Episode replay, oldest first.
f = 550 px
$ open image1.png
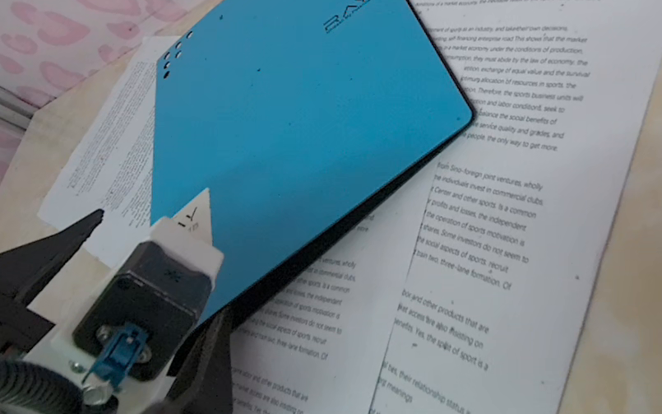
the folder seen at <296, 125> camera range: 37.2 cm.
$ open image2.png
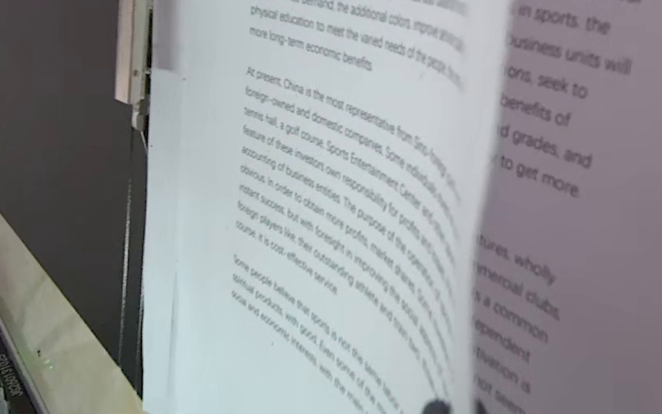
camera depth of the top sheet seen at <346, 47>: 15.1 cm.
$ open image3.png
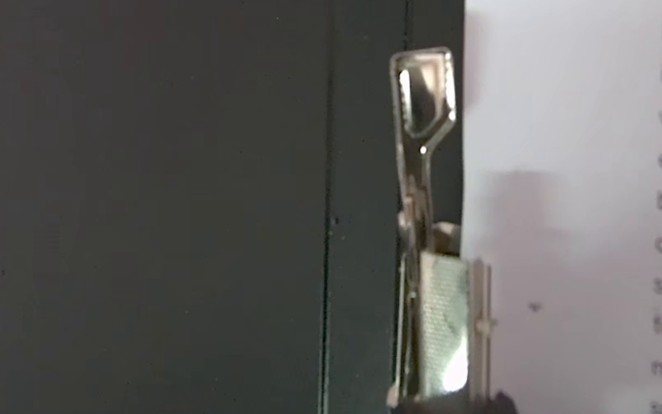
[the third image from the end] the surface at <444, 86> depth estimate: 30.3 cm.
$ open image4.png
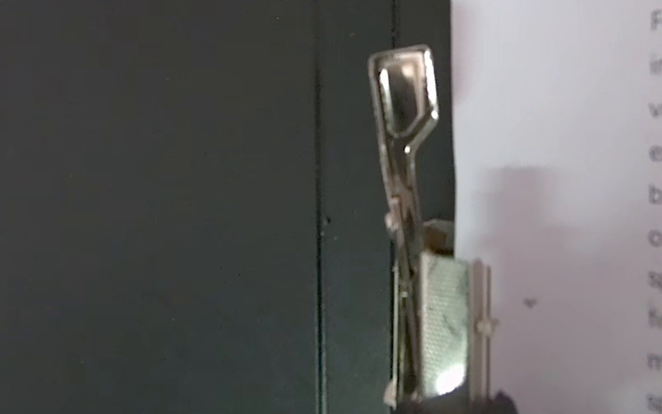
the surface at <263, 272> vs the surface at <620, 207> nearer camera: The surface at <620, 207>.
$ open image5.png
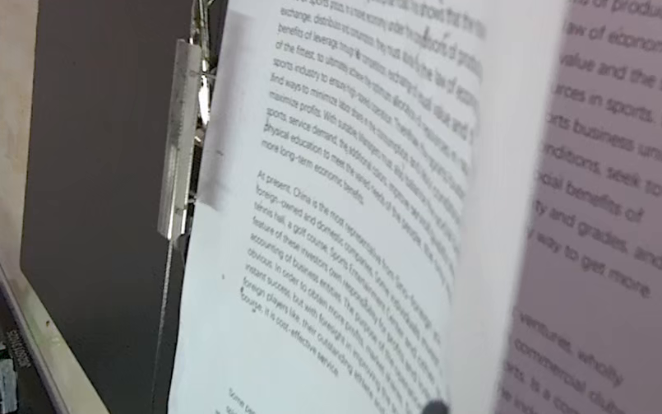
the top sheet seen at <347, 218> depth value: 17.9 cm.
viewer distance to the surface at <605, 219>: 11.0 cm.
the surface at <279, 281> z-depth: 20.9 cm.
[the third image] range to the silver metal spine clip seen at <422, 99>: 10.0 cm.
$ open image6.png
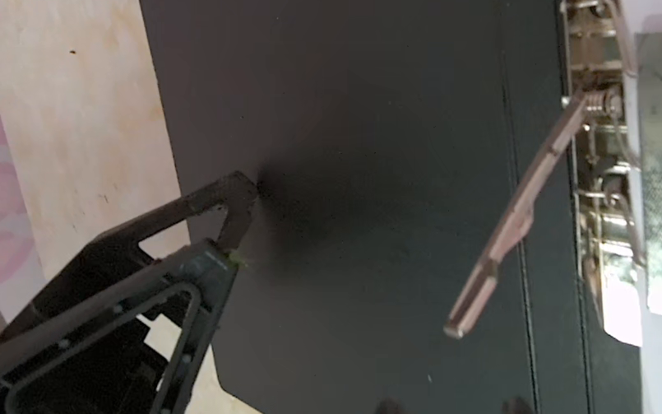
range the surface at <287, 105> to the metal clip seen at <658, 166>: 15.8 cm.
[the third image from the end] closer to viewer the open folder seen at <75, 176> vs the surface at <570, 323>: The surface at <570, 323>.
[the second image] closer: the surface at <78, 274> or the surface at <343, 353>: The surface at <343, 353>.
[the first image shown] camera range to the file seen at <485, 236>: 25.4 cm.
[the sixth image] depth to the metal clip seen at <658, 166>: 12.8 cm.
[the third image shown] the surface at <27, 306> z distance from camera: 22.0 cm.
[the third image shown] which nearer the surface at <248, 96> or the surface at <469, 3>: The surface at <469, 3>.
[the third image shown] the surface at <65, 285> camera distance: 20.7 cm.
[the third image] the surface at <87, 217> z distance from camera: 19.7 cm.
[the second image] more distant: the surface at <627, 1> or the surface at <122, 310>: The surface at <122, 310>.
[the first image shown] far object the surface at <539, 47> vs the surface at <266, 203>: The surface at <266, 203>.
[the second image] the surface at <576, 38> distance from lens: 10.1 cm.
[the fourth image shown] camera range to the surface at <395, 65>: 10.7 cm.
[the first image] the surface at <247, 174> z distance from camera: 38.3 cm.
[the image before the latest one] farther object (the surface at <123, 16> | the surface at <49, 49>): The surface at <49, 49>.
